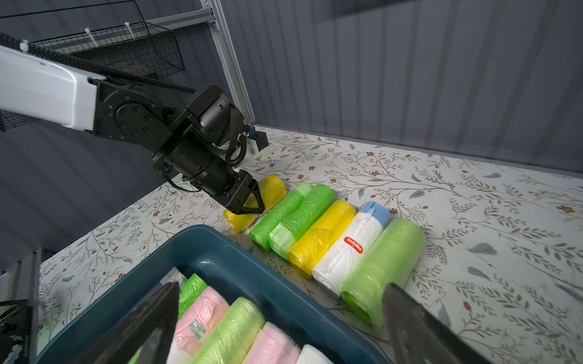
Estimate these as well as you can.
Out of the yellow roll at (273, 189) and the dark teal storage box at (221, 252), the TCP is closer to the dark teal storage box.
